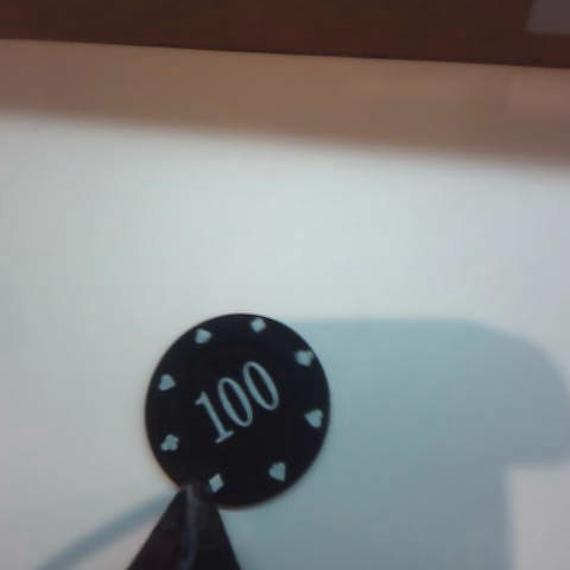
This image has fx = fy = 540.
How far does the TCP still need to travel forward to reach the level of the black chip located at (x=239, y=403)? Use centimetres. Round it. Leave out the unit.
2

